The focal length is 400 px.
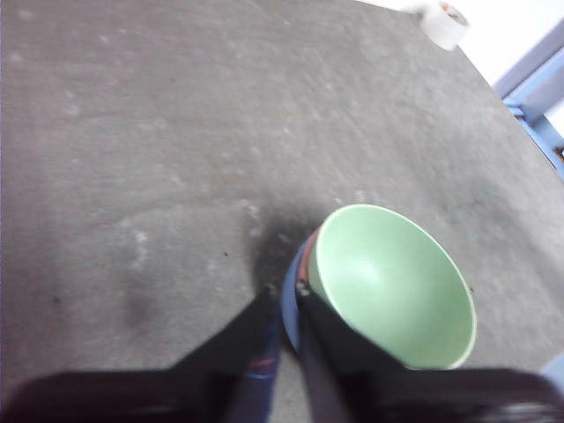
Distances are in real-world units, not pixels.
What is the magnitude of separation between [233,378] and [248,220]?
376mm

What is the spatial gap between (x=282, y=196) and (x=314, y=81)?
0.263 metres

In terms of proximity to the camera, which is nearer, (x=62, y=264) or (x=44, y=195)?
(x=62, y=264)

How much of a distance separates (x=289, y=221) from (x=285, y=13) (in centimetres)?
46.0

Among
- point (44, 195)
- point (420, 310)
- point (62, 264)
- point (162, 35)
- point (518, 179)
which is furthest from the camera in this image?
point (518, 179)

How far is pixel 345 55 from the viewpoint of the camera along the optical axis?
751mm

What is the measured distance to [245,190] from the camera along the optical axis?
1.504 ft

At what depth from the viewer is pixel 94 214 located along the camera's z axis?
361 mm

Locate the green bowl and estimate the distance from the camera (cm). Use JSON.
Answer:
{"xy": [393, 287], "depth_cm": 40.5}

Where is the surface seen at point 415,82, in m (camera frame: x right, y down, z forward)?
(0.259, -0.266, 0.822)

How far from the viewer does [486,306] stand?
537 millimetres

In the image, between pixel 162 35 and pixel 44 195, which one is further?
pixel 162 35

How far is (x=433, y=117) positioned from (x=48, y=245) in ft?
2.238

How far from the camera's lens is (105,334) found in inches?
12.26

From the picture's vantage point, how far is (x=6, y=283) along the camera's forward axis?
0.988ft

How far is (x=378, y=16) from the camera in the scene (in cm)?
92.8

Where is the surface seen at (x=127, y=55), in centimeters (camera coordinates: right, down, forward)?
(-19.7, -19.3, 49.2)

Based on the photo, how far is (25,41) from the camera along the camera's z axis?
0.434 meters

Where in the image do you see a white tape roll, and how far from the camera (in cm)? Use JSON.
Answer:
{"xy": [442, 24], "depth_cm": 97.9}
